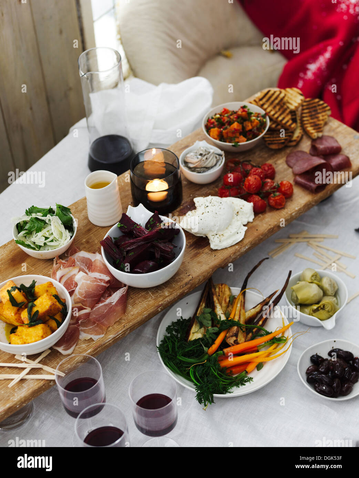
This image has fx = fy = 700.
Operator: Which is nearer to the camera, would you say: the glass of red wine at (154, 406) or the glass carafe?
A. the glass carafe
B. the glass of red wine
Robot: B. the glass of red wine
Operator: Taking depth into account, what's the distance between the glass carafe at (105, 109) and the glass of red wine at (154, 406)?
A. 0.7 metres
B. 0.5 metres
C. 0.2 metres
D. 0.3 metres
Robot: A. 0.7 metres
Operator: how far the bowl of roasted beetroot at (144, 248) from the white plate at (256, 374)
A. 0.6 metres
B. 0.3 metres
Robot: B. 0.3 metres
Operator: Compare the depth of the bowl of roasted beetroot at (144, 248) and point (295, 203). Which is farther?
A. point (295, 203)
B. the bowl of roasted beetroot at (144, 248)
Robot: A. point (295, 203)
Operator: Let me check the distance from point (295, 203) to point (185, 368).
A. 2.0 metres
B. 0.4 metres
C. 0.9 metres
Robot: B. 0.4 metres
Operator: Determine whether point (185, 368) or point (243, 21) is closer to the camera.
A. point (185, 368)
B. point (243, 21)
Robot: A. point (185, 368)
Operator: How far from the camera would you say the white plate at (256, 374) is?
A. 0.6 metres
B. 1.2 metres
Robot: B. 1.2 metres
